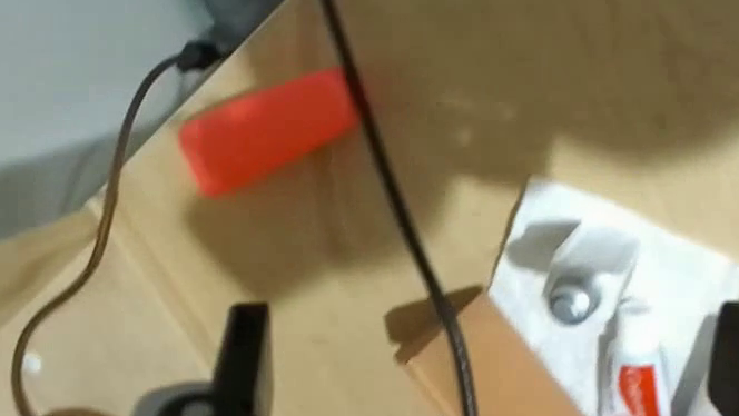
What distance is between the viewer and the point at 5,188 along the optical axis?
2.606ft

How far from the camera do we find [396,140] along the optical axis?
1.424ft

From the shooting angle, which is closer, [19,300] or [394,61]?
[394,61]

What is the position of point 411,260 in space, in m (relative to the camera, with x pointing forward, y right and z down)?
(0.449, 0.023, 0.029)

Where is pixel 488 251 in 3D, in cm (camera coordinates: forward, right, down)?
(42.8, 6.2, 2.3)

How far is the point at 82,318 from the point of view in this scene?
55.5cm

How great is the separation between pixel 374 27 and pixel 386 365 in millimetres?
193

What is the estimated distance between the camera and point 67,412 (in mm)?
582

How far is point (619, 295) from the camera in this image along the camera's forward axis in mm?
388

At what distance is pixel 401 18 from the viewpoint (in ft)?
1.37

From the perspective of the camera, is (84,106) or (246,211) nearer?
(246,211)

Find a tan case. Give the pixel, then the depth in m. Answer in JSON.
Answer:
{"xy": [538, 408], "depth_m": 0.410}

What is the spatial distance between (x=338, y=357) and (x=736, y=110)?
0.26m

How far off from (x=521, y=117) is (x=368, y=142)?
0.255 feet

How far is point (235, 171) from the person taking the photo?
43.9cm

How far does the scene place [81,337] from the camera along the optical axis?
562 millimetres

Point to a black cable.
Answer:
(388, 177)

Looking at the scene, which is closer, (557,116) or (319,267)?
(557,116)
